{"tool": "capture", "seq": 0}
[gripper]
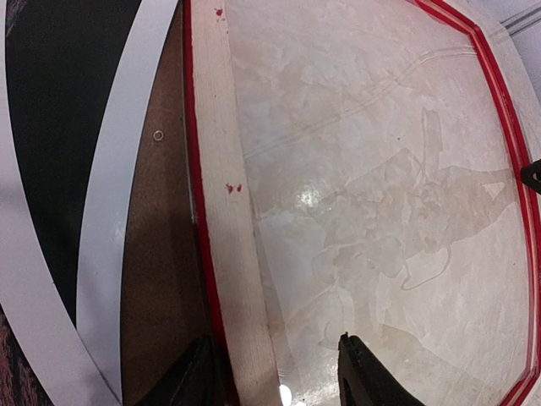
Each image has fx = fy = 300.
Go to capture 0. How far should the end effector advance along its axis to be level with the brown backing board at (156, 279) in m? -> 0.013 meters
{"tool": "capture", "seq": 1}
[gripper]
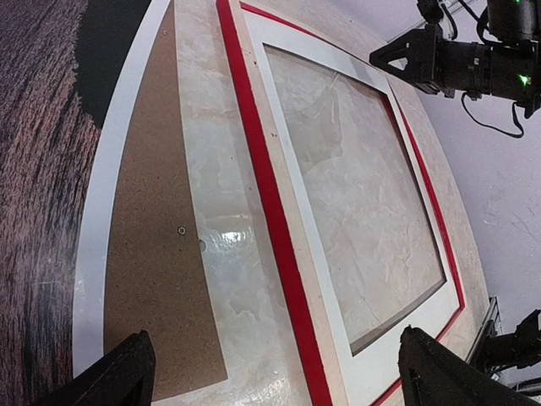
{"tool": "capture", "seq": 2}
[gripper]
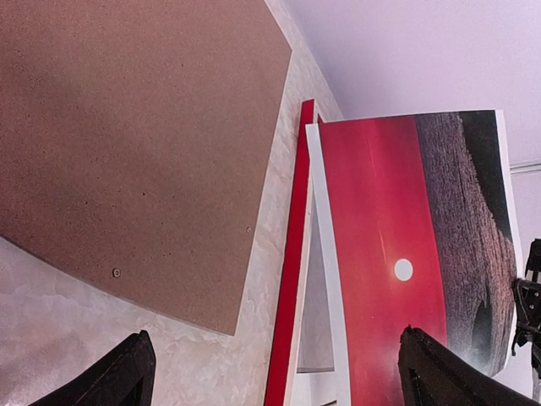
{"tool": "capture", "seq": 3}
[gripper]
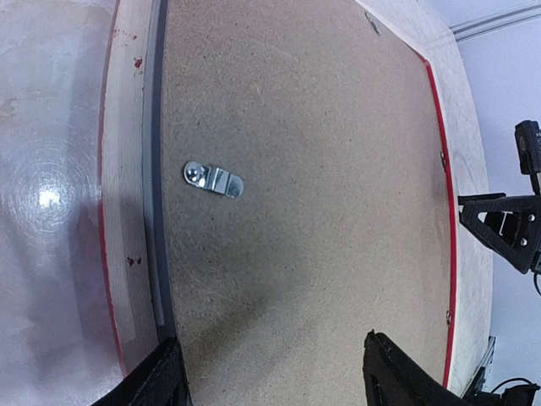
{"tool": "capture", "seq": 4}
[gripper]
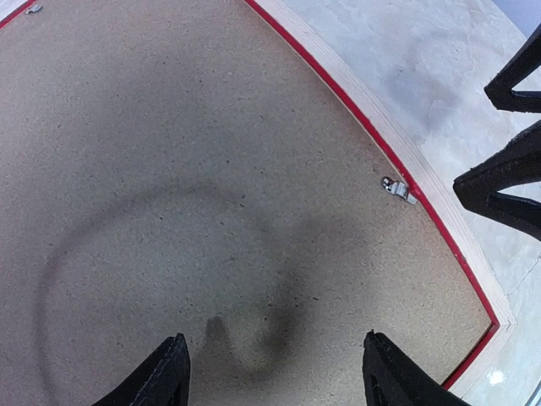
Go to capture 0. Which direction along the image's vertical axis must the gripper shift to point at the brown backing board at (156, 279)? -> up
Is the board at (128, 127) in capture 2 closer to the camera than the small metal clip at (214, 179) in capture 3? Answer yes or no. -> no
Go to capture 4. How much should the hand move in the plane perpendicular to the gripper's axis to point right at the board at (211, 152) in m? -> left: 0.031 meters, up: 0.046 meters
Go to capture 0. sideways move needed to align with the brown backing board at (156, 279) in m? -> left: 0.041 meters
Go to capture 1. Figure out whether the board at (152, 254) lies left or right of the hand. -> left
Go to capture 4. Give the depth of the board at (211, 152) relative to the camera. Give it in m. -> 0.147 meters
